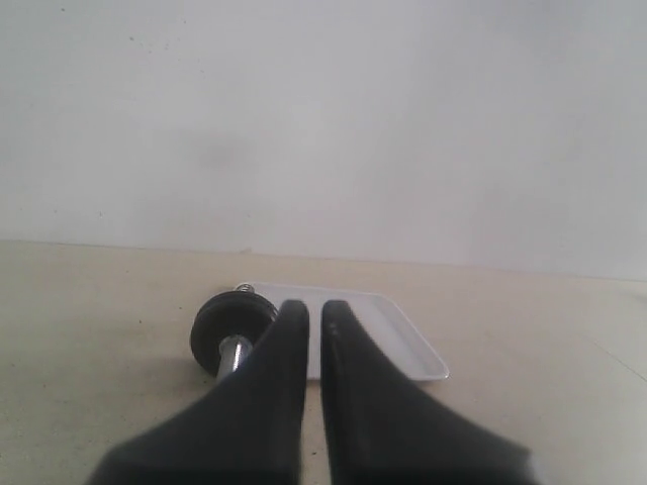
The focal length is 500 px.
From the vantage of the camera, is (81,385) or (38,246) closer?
(81,385)

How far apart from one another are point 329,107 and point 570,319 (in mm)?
606

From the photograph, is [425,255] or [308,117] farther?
[425,255]

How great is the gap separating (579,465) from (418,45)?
58.1 cm

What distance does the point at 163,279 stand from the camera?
66.4cm

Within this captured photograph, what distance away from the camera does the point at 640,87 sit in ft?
3.114

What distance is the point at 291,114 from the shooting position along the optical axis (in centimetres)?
72.5

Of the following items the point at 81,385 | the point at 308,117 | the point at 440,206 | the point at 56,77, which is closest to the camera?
the point at 81,385

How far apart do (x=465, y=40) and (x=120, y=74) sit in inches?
19.78

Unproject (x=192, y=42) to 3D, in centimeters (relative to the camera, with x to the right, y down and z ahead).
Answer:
(-16.3, -22.3, 63.1)

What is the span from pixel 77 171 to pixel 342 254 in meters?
0.444

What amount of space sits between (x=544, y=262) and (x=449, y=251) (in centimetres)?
27.4

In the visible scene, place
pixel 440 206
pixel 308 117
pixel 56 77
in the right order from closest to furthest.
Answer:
pixel 56 77 < pixel 308 117 < pixel 440 206

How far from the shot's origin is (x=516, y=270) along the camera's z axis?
3.588 feet

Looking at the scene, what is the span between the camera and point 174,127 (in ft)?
2.205

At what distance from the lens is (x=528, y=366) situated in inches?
28.55

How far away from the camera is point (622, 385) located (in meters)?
0.753

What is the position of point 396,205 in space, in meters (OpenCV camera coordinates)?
(0.133, -0.026, 0.879)

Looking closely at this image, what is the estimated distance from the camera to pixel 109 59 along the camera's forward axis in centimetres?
60.8

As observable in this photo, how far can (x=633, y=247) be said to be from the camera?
3.926 feet

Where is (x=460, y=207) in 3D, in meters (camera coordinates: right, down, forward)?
(0.261, -0.023, 0.938)

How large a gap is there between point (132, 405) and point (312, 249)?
1.482 feet

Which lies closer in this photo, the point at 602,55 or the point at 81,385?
the point at 81,385
